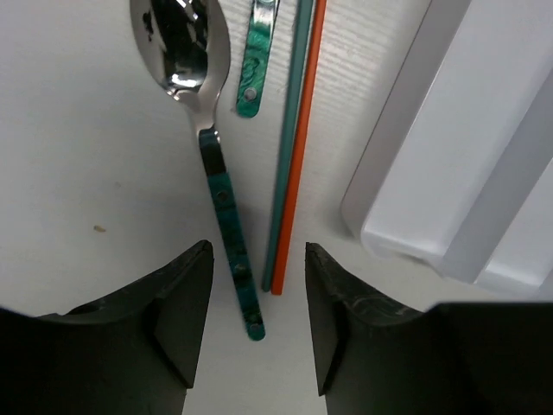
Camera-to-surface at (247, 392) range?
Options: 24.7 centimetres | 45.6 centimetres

24.7 centimetres

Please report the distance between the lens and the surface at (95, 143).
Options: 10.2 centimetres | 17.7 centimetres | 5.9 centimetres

17.7 centimetres

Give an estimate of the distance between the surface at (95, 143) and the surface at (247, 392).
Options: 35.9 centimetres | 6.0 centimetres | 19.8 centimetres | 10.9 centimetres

19.8 centimetres

